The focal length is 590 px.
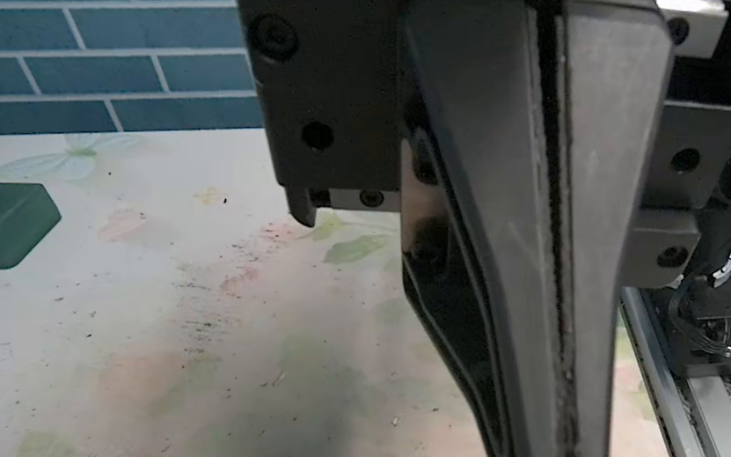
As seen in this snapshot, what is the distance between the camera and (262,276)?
0.458m

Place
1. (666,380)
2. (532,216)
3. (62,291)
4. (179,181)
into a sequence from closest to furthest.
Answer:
(532,216) → (666,380) → (62,291) → (179,181)

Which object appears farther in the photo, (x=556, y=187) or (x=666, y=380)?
(x=666, y=380)

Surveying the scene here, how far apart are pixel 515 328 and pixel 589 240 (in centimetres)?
1.7

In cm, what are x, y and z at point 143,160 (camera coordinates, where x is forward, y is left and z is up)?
(61.6, 18.5, 4.8)

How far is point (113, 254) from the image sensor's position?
0.502 metres

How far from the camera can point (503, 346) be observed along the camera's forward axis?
0.274 ft

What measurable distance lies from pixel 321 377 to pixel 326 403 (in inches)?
0.83

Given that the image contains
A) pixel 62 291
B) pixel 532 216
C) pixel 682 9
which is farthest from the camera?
pixel 62 291

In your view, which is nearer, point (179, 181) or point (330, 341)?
point (330, 341)

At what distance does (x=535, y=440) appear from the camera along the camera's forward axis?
3.17 inches

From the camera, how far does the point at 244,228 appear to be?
51.1cm

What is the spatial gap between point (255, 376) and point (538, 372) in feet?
1.039

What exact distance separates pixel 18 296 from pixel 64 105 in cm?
30.7

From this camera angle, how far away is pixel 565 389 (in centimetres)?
8.1

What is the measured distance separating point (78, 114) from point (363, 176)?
0.685 meters

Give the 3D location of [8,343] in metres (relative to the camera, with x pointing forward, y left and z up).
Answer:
(0.438, 0.215, -0.073)

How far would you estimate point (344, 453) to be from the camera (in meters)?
0.321

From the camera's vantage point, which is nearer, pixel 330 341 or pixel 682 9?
pixel 682 9

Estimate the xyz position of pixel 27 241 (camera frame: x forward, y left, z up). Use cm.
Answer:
(51.5, 23.3, -1.6)

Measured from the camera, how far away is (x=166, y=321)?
1.416 ft

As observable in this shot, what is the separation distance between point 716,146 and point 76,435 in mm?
361

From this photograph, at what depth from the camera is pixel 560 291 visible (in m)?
0.084
